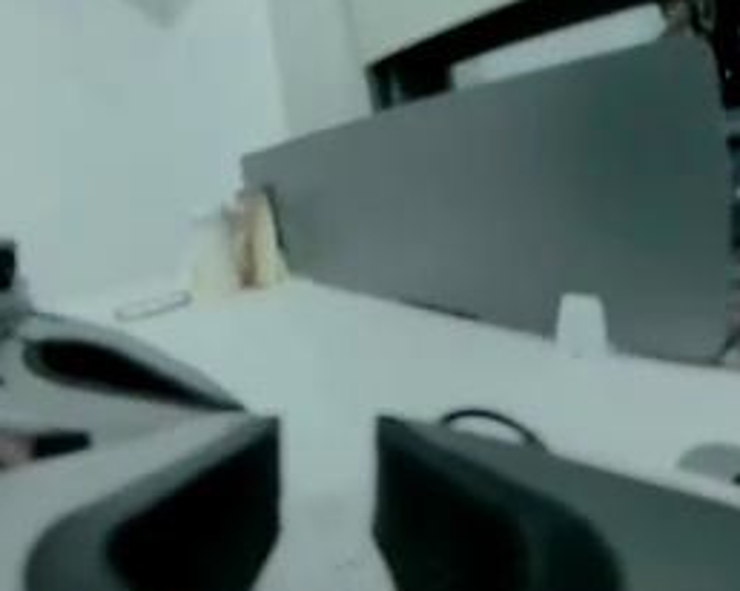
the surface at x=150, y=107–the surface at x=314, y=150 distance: 1.08 m
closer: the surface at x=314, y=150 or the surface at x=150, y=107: the surface at x=314, y=150
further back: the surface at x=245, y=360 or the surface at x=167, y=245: the surface at x=167, y=245
